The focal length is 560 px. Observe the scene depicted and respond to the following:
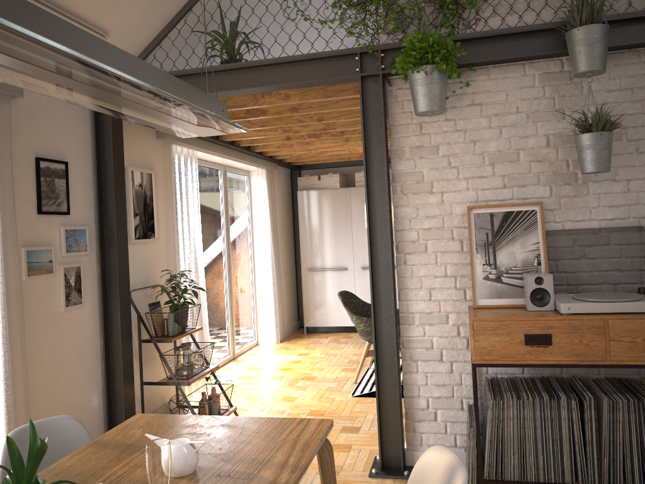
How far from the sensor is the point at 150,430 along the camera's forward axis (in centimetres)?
202

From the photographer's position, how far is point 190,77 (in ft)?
12.0

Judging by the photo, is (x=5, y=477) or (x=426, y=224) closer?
(x=5, y=477)

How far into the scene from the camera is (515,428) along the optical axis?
2.78 metres

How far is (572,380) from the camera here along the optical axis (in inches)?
121

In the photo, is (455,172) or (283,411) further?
(283,411)

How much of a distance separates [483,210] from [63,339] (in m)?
2.64

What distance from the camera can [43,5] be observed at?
284 centimetres

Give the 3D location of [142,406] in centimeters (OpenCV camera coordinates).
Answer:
(-129, 134, 399)

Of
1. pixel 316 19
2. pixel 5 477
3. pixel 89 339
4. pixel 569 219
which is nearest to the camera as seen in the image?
pixel 5 477

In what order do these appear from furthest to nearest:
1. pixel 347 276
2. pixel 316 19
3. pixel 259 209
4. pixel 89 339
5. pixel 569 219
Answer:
1. pixel 347 276
2. pixel 259 209
3. pixel 316 19
4. pixel 89 339
5. pixel 569 219

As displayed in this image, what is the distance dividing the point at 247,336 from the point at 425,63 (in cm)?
476

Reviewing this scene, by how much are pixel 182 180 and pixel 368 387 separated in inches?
98.0

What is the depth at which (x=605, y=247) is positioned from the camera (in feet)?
10.1

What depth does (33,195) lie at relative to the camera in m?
3.23

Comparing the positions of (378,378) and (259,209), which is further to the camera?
(259,209)

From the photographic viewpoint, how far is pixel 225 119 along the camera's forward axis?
6.17 ft

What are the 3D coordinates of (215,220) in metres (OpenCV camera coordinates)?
(-1.19, 0.03, 6.19)

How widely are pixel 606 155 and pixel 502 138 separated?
564 millimetres

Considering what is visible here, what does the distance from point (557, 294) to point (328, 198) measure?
486 centimetres

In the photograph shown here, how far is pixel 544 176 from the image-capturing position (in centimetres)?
317

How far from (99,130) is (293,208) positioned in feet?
15.5

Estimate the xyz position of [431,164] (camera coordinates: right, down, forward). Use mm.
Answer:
(650, -318, 3320)
